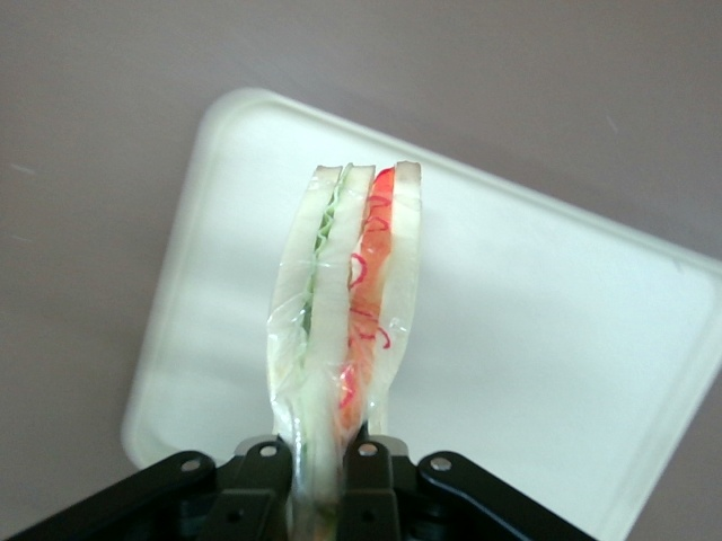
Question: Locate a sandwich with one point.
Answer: (348,304)

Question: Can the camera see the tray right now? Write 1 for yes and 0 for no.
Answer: 1

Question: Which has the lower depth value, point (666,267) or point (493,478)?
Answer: Point (493,478).

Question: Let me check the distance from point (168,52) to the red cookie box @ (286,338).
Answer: The camera can't see the red cookie box from here.

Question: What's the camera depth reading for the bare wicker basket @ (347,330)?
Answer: There isn't a bare wicker basket in this view.

